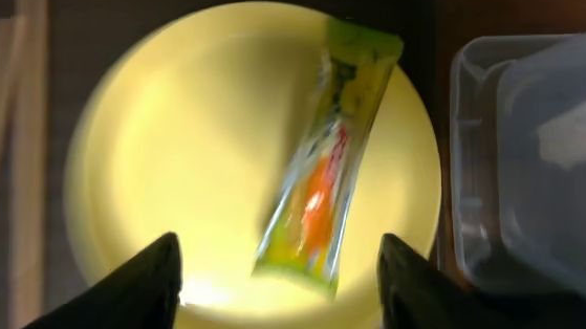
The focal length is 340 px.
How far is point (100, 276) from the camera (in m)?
0.173
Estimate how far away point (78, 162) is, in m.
0.176
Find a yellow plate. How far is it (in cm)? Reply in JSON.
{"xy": [186, 162], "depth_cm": 19.3}
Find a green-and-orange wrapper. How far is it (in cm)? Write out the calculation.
Pixel: (326, 173)
Endpoints: (294, 279), (362, 27)
Size in pixels = sqrt((362 - 294)**2 + (279 - 27)**2) = 261 px
Real size ~ 13.8 cm
Distance from the camera = focal length * real size / size in pixels = 340 * 13.8 / 261 = 18.0 cm
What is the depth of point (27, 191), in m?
0.193
